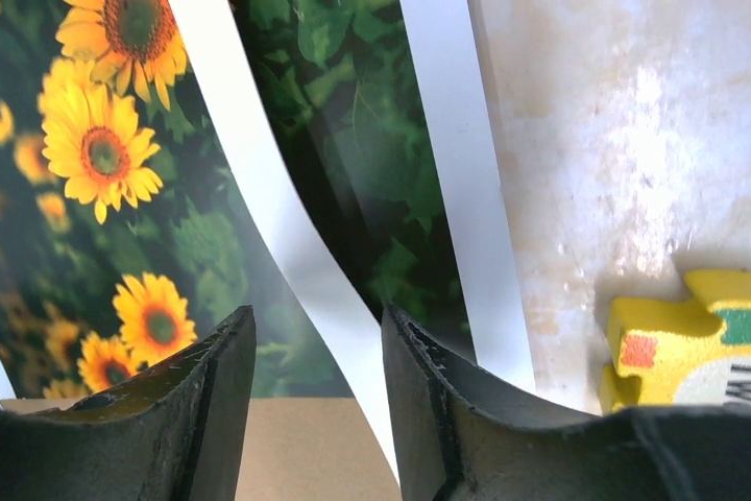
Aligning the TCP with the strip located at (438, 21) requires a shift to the right.
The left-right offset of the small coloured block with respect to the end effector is 84 mm to the right.
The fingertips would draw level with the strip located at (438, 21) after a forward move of 38 mm.
